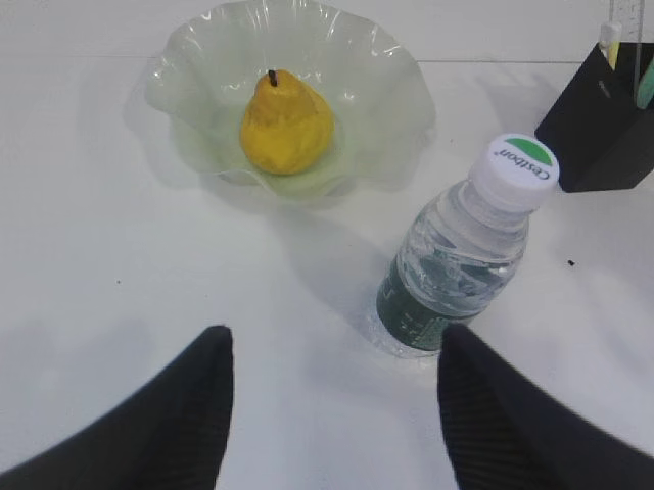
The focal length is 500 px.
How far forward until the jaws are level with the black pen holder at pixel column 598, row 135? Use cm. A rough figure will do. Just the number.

30

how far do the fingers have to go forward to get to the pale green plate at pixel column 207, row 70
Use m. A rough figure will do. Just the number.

0.34

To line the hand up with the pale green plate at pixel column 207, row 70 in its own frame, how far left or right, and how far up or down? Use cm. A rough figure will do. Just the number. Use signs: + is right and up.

[-10, 5]

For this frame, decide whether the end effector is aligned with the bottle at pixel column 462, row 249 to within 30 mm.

No.

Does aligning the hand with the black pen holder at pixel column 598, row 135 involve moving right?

Yes.

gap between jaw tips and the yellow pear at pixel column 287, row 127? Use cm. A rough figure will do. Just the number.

26

